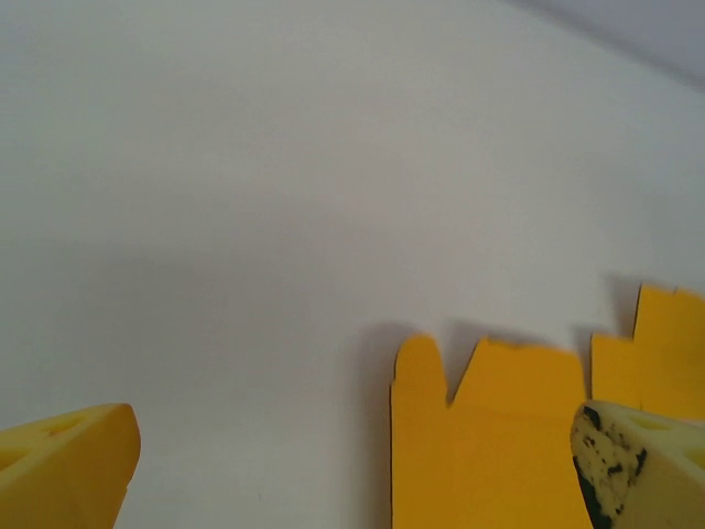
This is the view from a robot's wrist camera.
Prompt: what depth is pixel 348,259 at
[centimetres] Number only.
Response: 22.3

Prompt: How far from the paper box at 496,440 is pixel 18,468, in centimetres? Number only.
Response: 20.4

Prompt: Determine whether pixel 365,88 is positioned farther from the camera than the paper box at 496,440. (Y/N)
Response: Y

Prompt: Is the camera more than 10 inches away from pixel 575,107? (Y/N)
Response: Y

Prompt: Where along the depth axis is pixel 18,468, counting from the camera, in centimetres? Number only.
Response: 6.5

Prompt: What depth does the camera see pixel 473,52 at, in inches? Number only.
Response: 13.5

